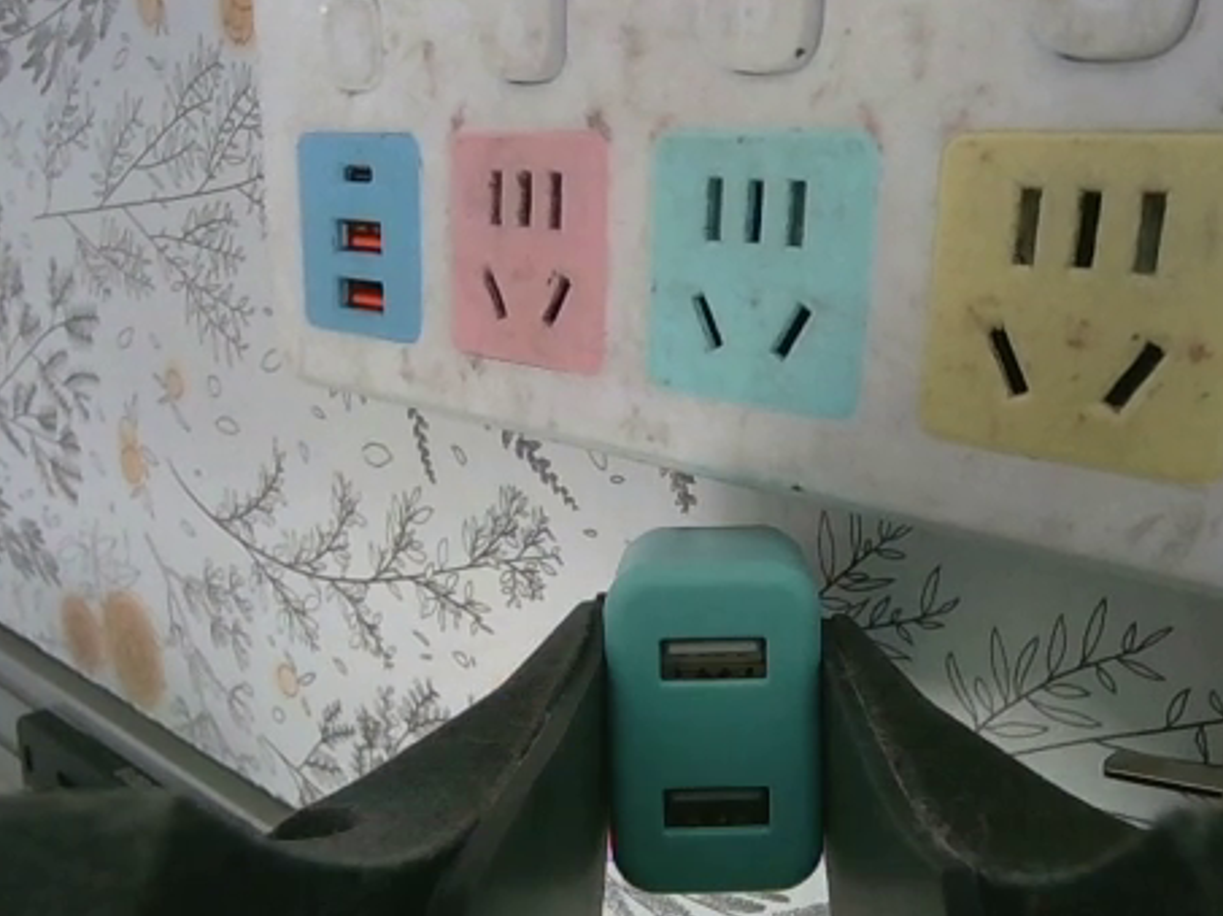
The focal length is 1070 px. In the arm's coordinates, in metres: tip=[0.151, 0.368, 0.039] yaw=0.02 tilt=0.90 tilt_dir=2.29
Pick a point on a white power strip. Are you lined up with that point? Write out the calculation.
White power strip: at (808, 249)
Spot straight below the gripper: (835, 589)
Offset right in the image ≈ 0.014 m (as if seen from straight overhead; perspective puts the point's pixel left of the landing spot)
Offset up in the image ≈ 0.053 m
Image right, in the arm's axes = (cos(yaw), sin(yaw)) = (cos(0.02), sin(0.02)) = (1.000, 0.020)
Image up, in the arm's axes = (-sin(yaw), cos(yaw)) = (-0.020, 1.000)
Move = offset right × image right + offset up × image up = 0.014 × (1.000, 0.020) + 0.053 × (-0.020, 1.000) = (0.013, 0.053) m
New position = tip + move = (0.151, 0.368) + (0.013, 0.053) = (0.164, 0.421) m
Length of the move = √(0.013² + 0.053²) = 0.055 m
Lined up (within 0.02 m)? 0.055 ≥ 0.02, so no
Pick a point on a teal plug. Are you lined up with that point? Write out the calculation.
Teal plug: at (711, 606)
Spot straight below the gripper: (835, 589)
Offset right in the image ≈ 0.014 m (as if seen from straight overhead; perspective puts the point's pixel left of the landing spot)
Offset up in the image ≈ 0.013 m
Image right, in the arm's axes = (cos(yaw), sin(yaw)) = (cos(0.02), sin(0.02)) = (1.000, 0.020)
Image up, in the arm's axes = (-sin(yaw), cos(yaw)) = (-0.020, 1.000)
Move = offset right × image right + offset up × image up = 0.014 × (1.000, 0.020) + 0.013 × (-0.020, 1.000) = (0.014, 0.013) m
New position = tip + move = (0.151, 0.368) + (0.014, 0.013) = (0.165, 0.381) m
Length of the move = √(0.014² + 0.013²) = 0.019 m
Lined up (within 0.02 m)? 0.019 < 0.02, so yes
